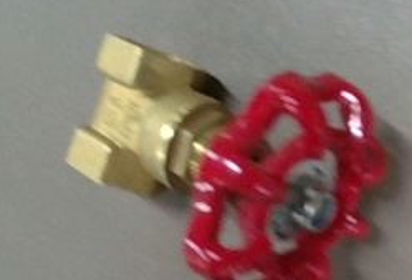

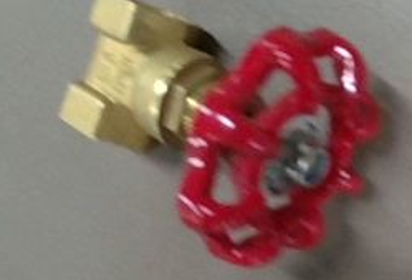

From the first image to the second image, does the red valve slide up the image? yes
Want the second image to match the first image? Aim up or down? up
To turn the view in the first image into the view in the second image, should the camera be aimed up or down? down
